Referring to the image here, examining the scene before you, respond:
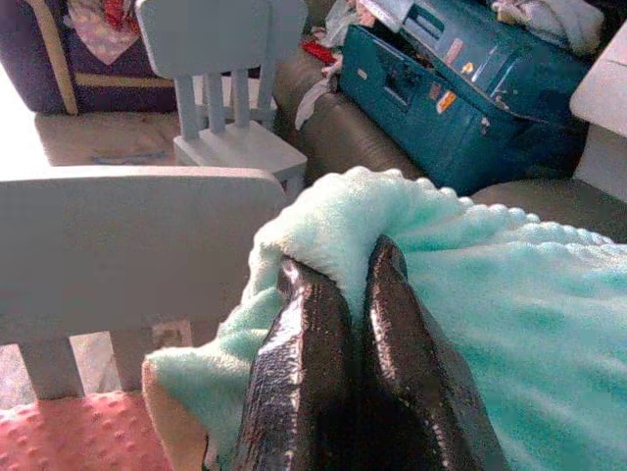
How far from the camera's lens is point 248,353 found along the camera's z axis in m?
0.085

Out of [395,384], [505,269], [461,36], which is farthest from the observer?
[461,36]

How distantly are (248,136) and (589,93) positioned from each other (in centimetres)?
87.0

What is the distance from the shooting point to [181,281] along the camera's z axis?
46.9 centimetres

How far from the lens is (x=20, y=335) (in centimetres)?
44.3

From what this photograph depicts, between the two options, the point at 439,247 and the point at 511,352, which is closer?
the point at 511,352

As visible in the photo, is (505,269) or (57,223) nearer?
(505,269)

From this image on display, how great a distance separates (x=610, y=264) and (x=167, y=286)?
43.0 centimetres

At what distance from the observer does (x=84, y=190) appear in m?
0.388

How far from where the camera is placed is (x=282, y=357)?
0.063 meters

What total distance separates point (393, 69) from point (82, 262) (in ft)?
2.537

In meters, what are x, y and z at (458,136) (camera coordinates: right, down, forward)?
(0.268, -0.180, 0.750)

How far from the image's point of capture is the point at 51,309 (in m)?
0.436

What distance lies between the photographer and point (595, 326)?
10.6 centimetres

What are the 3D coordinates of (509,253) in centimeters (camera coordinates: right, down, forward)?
(5.9, 0.6, 12.1)

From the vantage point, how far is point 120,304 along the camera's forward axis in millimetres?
460

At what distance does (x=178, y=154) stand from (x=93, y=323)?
0.766 m

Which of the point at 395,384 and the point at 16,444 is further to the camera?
the point at 16,444

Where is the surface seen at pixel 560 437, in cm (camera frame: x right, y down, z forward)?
(5.3, 4.5, 8.7)

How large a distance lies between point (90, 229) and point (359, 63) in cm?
85.4

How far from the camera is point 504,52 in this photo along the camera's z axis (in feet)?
2.244

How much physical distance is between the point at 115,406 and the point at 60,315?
0.457 feet

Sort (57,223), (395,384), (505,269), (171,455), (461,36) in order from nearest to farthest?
1. (395,384)
2. (171,455)
3. (505,269)
4. (57,223)
5. (461,36)
